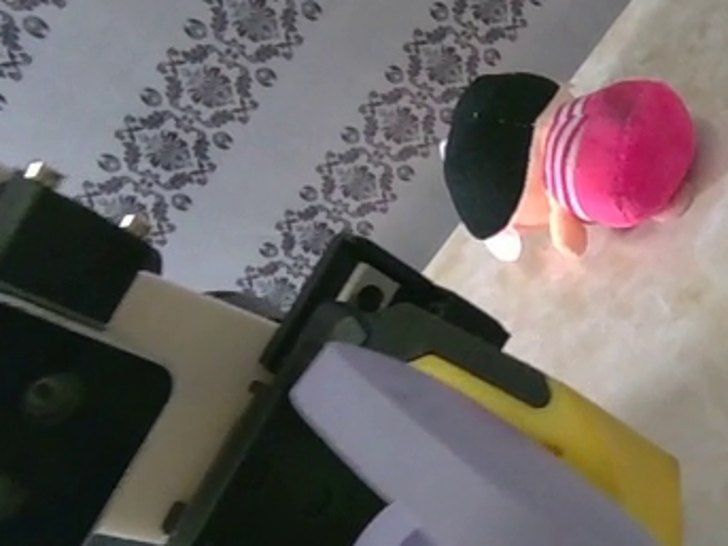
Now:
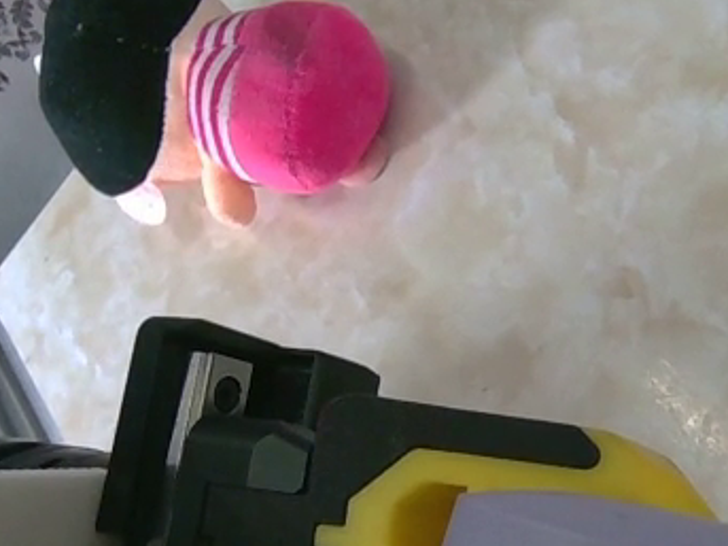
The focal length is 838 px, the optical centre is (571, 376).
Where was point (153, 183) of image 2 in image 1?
[514, 227]
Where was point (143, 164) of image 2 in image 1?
[508, 212]
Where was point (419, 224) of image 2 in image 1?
[715, 244]
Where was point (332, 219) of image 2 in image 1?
[645, 248]
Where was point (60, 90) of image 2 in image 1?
[457, 159]
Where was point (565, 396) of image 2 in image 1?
out of view
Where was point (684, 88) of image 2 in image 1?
out of view
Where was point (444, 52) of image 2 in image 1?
out of view
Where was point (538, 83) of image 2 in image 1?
out of view
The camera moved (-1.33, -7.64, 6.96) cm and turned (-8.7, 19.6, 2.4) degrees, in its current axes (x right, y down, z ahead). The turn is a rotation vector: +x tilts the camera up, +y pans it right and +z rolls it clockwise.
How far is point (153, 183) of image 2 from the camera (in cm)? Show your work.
Match in image 1: (514, 227)
Lens distortion: small
With the camera's turn undone = (514, 227) rotated by (8.7, -19.6, -2.4) degrees = (187, 79)
Disparity in y = 79 - 183 = -104 px
Pixels from centre = 79 - 376 = -297 px
Depth = (focal length × move down - pixels from centre × move ahead) / disparity = (838 × (-7.64) - (-297) × 6.96) / (-104) = (-6402.32 - (-2067.12)) / (-104) = -4335.2 / (-104) = 41.7 cm
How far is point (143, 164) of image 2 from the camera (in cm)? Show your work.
Match in image 1: (508, 212)
Lens distortion: small
With the camera's turn undone = (508, 212) rotated by (8.7, -19.6, -2.4) degrees = (178, 61)
Disparity in y = 61 - 164 = -103 px
Pixels from centre = 61 - 376 = -315 px
Depth = (focal length × move down - pixels from centre × move ahead) / disparity = (838 × (-7.64) - (-315) × 6.96) / (-103) = (-6402.32 - (-2192.4)) / (-103) = -4209.92 / (-103) = 40.9 cm
